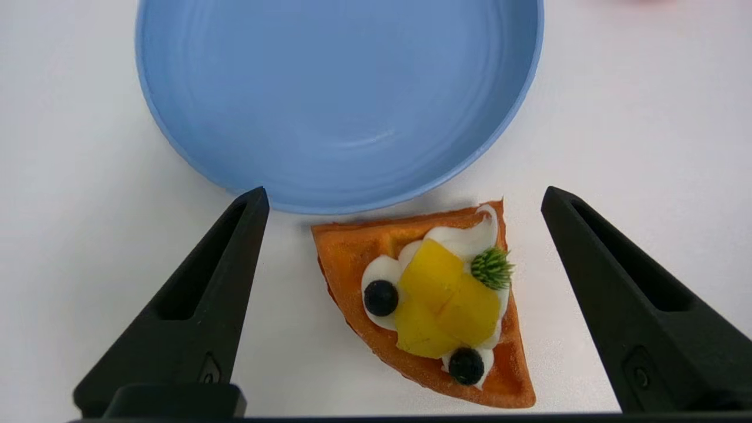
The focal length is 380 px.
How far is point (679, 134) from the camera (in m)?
0.20
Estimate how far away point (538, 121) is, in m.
0.20
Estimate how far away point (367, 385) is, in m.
0.18
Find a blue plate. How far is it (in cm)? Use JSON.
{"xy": [330, 100], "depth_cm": 20.3}
